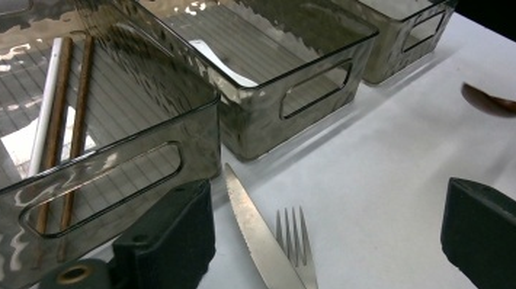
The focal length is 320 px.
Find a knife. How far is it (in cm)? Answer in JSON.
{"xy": [281, 279], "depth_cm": 19.5}
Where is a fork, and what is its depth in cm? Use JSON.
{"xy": [300, 253], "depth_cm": 22.1}
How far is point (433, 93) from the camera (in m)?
0.366
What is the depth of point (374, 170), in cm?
27.9
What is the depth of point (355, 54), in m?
0.268
